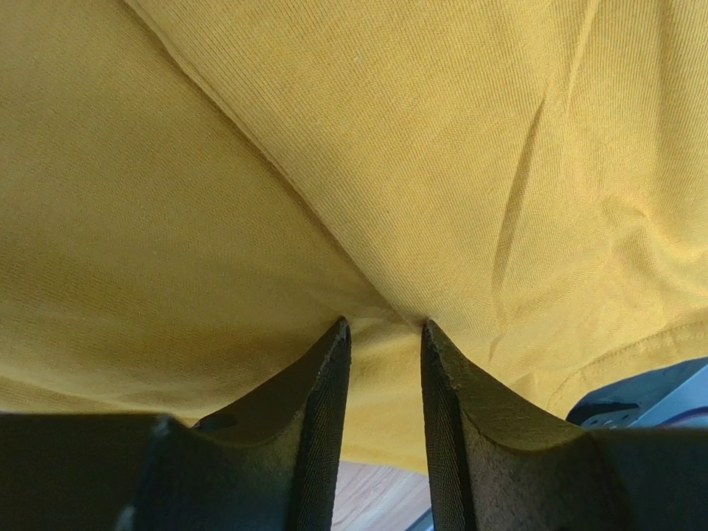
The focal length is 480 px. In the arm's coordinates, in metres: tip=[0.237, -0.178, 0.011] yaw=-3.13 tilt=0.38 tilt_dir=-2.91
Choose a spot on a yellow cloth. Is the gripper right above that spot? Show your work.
Yellow cloth: at (384, 163)
Spot straight below the gripper: (380, 323)
Gap right in the picture ≈ 0.001 m
Gap up in the picture ≈ 0.058 m
Picture right, in the arm's axes = (cos(yaw), sin(yaw)) = (cos(-3.13), sin(-3.13)) = (-1.000, -0.012)
Picture up, in the arm's axes = (-sin(yaw), cos(yaw)) = (0.012, -1.000)
Move = gap right · picture right + gap up · picture up = 0.001 · (-1.000, -0.012) + 0.058 · (0.012, -1.000) = (0.000, -0.058) m
Target = tip + move = (0.237, -0.178) + (0.000, -0.058) = (0.237, -0.236) m
Length of the move = √(0.000² + (-0.058)²) = 0.058 m
Lined up (within 0.02 m)? 0.058 ≥ 0.02, so no
